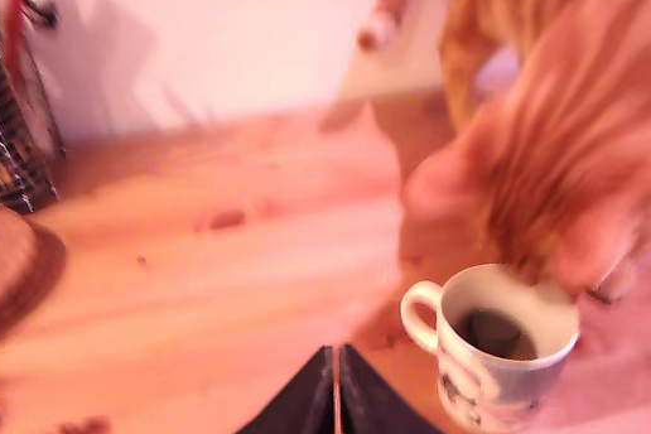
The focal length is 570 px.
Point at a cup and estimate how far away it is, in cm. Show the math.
Pixel: (491, 392)
Edge pixels: (467, 269), (537, 412)
Apparent size = sqrt((537 - 467)^2 + (412 - 269)^2) = 159 px
True size ≈ 9.9 cm
Distance = focal length * true size / apparent size = 570 * 9.9 / 159 = 35.5 cm
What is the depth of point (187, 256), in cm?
53.6
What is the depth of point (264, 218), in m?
0.576
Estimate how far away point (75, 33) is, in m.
0.637
